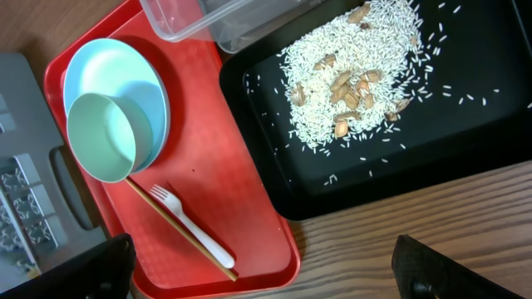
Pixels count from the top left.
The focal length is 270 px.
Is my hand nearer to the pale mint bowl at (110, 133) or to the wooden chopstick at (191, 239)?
the wooden chopstick

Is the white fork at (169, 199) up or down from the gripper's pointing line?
down

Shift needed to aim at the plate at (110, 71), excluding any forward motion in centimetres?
left 21.4 centimetres; up 1.6 centimetres

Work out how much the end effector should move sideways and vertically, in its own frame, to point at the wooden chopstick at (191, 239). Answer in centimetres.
left 10.5 centimetres; down 20.8 centimetres

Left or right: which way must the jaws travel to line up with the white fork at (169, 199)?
left

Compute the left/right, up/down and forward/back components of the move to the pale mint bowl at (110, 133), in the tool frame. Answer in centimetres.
left 22.8 centimetres; down 7.2 centimetres; forward 29.6 centimetres

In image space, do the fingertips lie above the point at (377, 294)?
yes

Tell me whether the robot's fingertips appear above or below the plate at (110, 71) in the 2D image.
below

